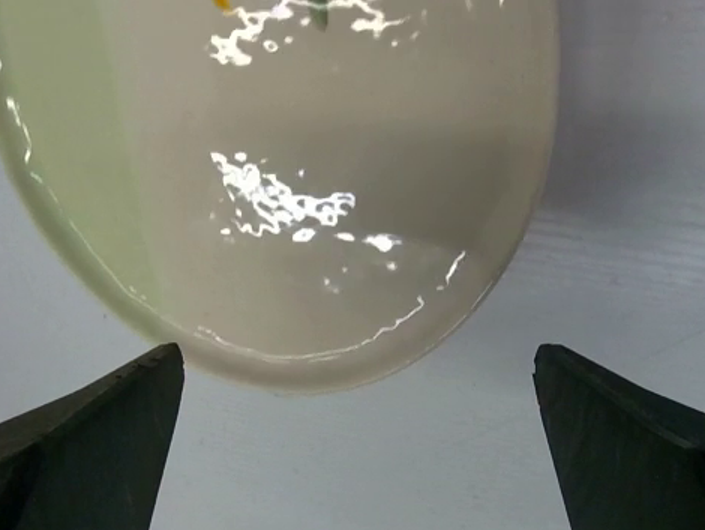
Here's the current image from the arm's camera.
- What depth does the camera see the surface at (164, 219) at? Answer in cm.
- Roughly 23.3 cm.
- How much distance separates the camera from the surface at (264, 508)? Answer in cm.
- Roughly 31.1 cm.
- Which is the more distant of the surface at (3, 143) and the surface at (78, 521)?
- The surface at (3, 143).
- What distance separates the surface at (164, 219) from the surface at (264, 508)? Answer in cm.
- Roughly 16.8 cm.
